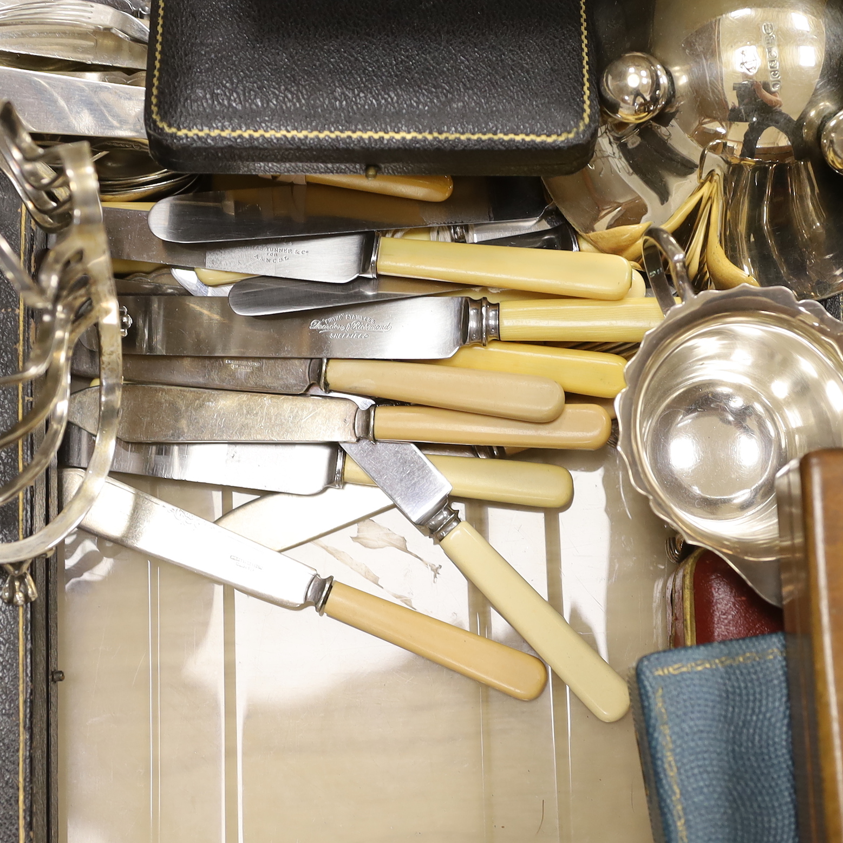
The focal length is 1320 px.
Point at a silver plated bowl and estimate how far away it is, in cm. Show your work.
Pixel: (742, 414)
Edge pixels: (678, 530), (810, 301)
Span in the image = √((810 - 678)² + (530 - 301)²) = 264 px
True span ≈ 9.4 cm
Depth = focal length × true span / span in the image = 1320 × 9.4 / 264 = 47.0 cm
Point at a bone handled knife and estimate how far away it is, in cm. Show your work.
Pixel: (376, 329)
Edge pixels: (125, 339), (660, 319)
Span in the image = √((660 - 125)² + (339 - 319)²) = 535 px
True span ≈ 19.4 cm
Depth = focal length × true span / span in the image = 1320 × 19.4 / 535 = 47.9 cm
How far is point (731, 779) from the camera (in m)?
0.377
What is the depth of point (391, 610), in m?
0.471
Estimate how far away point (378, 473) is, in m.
0.477
